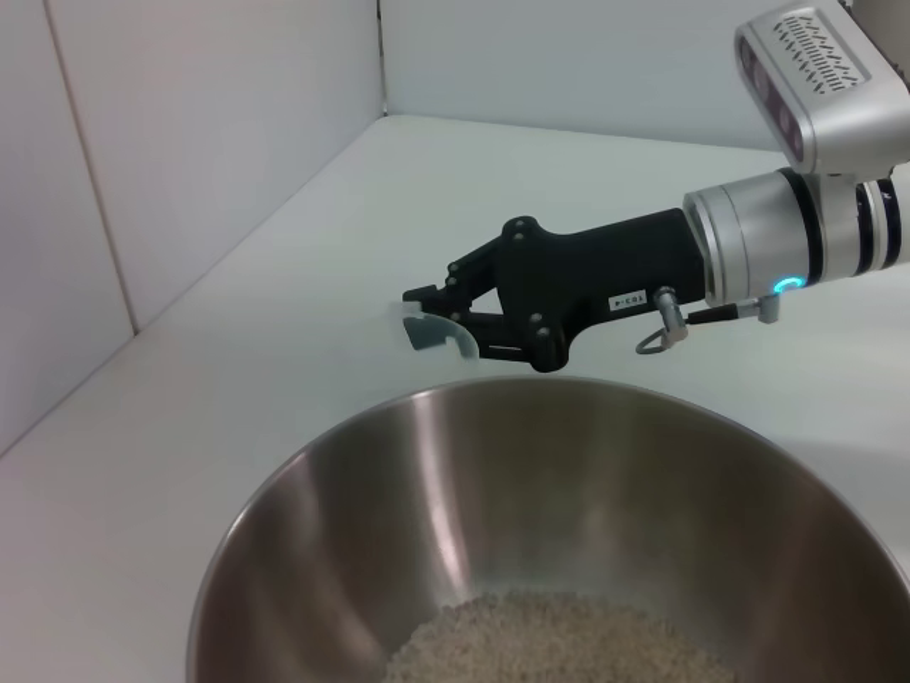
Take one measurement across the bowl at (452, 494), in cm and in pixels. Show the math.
Physical size ≈ 20.7 cm
Edges: (229, 530), (868, 530)
Apparent size = 868 - 229 = 639 px
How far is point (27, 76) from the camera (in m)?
0.43
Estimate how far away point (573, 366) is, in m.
0.51
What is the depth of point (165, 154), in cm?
53.8
